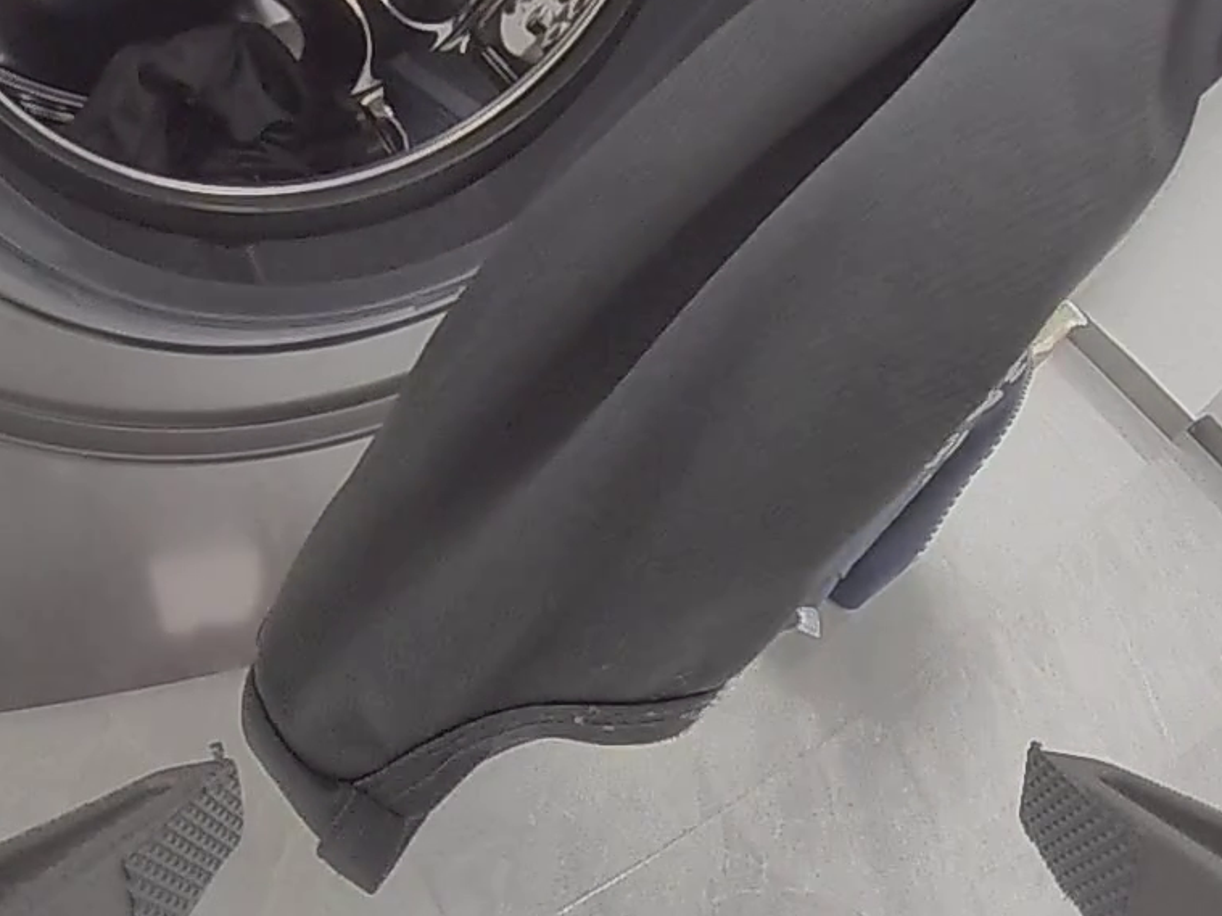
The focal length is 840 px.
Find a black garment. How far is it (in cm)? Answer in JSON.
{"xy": [705, 363], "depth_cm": 12.0}
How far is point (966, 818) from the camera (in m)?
0.693
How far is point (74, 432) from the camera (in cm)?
29.0
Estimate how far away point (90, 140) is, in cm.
32.4
